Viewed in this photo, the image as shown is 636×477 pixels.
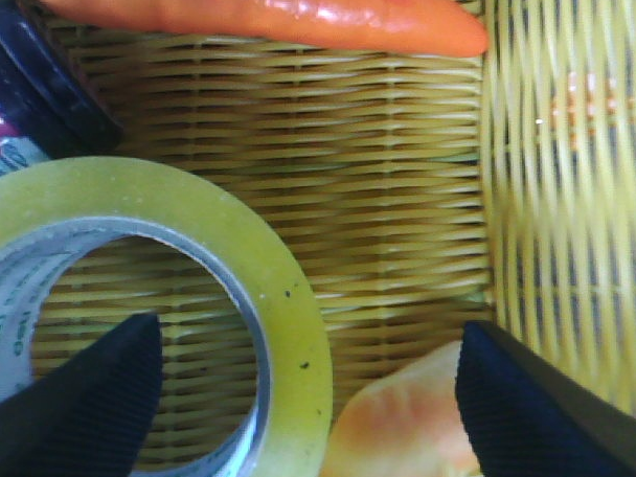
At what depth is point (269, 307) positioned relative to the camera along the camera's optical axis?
0.419 feet

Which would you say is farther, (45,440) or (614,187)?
(614,187)

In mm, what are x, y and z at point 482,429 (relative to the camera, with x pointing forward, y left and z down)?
(101, -32, 37)

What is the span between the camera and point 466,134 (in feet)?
0.611

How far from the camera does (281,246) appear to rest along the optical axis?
12.9cm

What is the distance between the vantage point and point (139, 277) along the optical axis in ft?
0.565

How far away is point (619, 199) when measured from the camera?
0.150 m

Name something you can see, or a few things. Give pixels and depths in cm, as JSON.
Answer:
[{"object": "carrot", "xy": [264, 17], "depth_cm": 14.9}]

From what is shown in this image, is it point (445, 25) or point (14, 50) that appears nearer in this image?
point (14, 50)

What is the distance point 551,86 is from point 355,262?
0.278 feet

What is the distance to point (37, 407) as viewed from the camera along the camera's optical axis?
8.1cm

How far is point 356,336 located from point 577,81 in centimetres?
10.7

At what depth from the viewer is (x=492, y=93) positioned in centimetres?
18.2

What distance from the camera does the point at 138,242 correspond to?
17.2cm

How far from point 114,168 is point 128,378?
0.057 m

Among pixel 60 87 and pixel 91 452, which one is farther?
pixel 60 87

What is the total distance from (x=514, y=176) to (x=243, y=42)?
10.3 cm

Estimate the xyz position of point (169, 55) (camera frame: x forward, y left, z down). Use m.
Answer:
(0.173, 0.050, -0.062)
